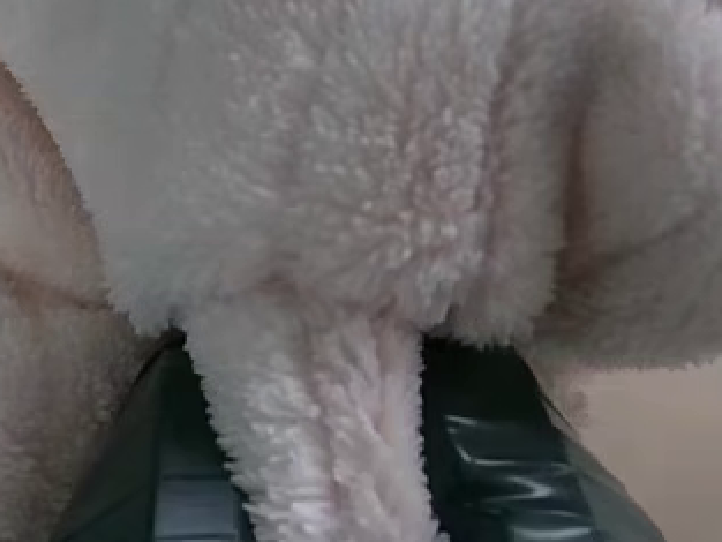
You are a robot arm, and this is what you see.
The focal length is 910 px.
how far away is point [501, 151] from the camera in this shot 64 millimeters
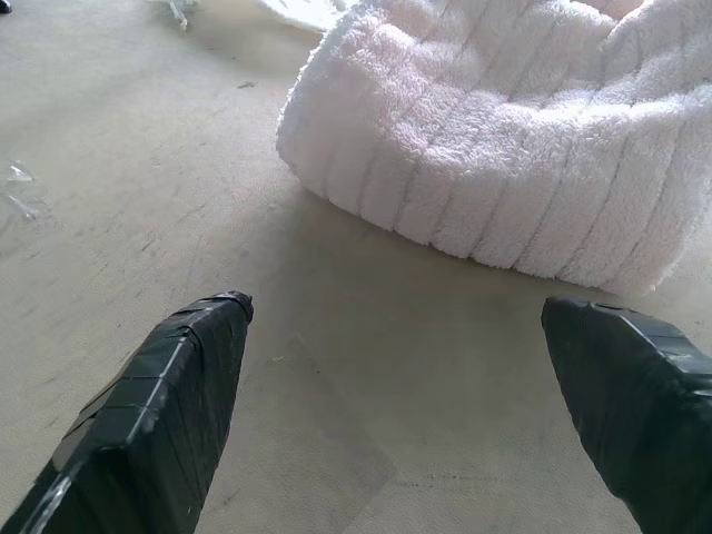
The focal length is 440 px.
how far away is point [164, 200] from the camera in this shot 157 millimeters
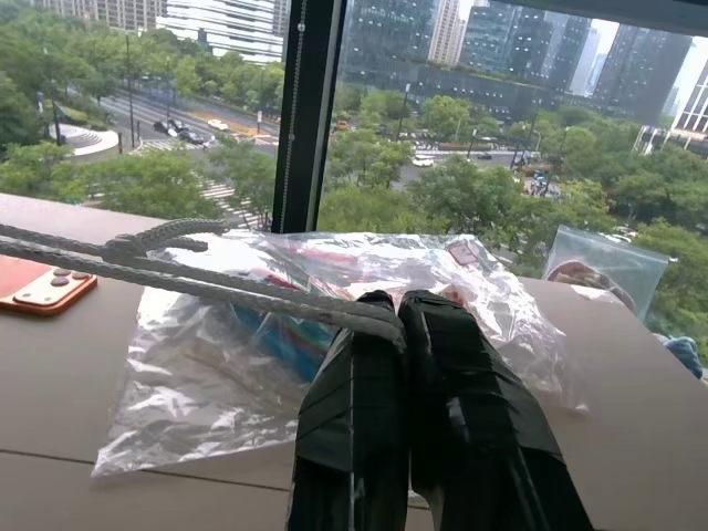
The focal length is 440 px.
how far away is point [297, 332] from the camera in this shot 348 millimeters
